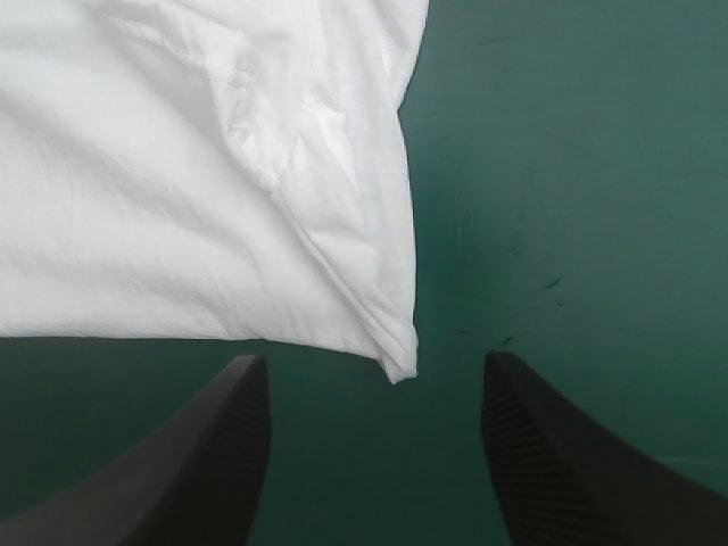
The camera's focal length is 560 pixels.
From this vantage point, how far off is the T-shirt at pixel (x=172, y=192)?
24.4 cm.
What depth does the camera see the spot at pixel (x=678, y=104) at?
22.9 cm.
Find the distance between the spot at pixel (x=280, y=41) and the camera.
23.2 cm.
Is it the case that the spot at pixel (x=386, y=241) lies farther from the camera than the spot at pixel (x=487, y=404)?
Yes.
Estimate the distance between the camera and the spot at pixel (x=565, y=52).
23.0 cm.
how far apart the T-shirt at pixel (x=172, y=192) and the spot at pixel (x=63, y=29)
8.3 cm.
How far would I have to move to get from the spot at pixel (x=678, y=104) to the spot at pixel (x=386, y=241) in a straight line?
13.0 cm.
